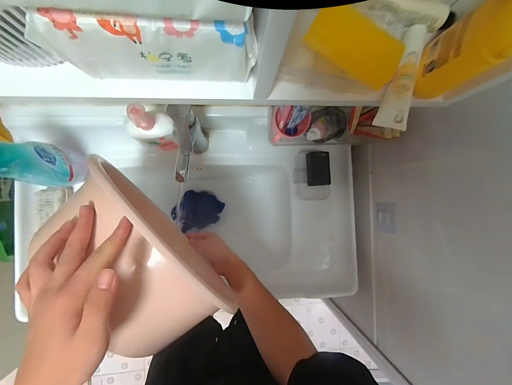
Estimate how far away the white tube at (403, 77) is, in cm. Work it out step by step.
Endpoints: (416, 24), (391, 129)
Real span ≈ 11.9 cm
Apparent span = √((416 - 391)² + (129 - 24)²) = 108 px
Focal length ≈ 220 px
Depth = focal length · real span / apparent span = 220 · 11.9 / 108 = 24.2 cm
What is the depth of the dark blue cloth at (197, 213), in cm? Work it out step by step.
Endpoints: (170, 211), (222, 211)
Real span ≈ 15.8 cm
Apparent span = 222 - 170 = 52 px
Depth = focal length · real span / apparent span = 220 · 15.8 / 52 = 66.8 cm
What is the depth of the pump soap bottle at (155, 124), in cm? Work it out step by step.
Endpoints: (126, 124), (177, 142)
Real span ≈ 11.8 cm
Apparent span = √((177 - 126)² + (142 - 124)²) = 54 px
Depth = focal length · real span / apparent span = 220 · 11.8 / 54 = 48.1 cm
